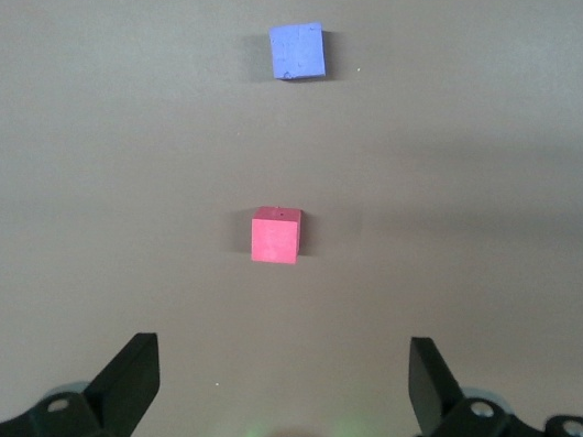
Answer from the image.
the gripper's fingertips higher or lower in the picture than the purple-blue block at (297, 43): lower
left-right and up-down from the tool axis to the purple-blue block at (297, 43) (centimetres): left 0.7 and up 21.5
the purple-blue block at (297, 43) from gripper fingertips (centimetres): 41.7
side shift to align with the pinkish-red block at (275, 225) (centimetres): left 3.7
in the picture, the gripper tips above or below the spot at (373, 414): above
